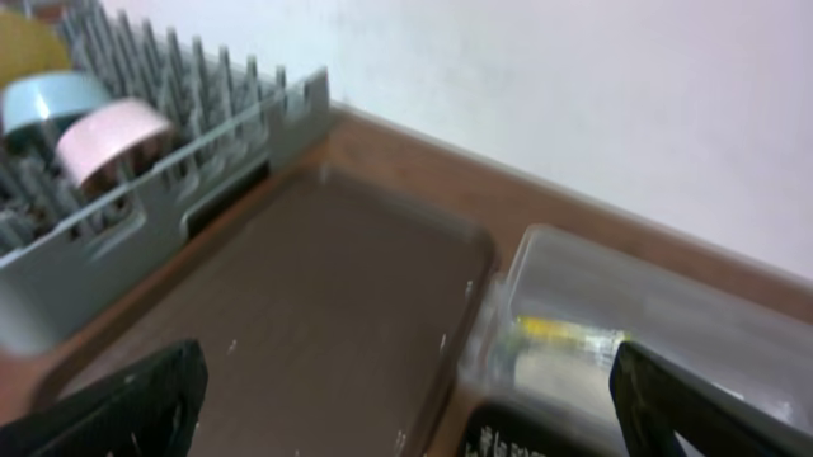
The brown tray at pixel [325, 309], left of the hand or right of it? Answer: Left.
What's the distance to the brown tray from the camera position? Use millimeters. No need to be exact. Answer: Approximately 424mm.
